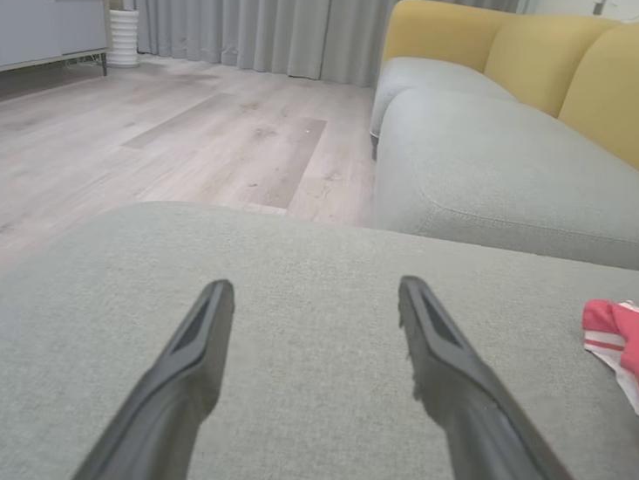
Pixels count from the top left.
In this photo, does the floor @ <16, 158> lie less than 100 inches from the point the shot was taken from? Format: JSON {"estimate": true}
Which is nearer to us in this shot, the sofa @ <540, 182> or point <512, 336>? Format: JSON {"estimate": "point <512, 336>"}
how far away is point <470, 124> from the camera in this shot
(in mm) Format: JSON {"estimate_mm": 1047}
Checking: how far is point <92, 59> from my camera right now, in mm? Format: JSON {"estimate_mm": 2999}
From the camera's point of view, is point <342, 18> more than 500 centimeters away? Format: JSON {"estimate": false}
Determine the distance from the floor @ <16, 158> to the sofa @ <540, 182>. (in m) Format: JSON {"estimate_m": 1.60}
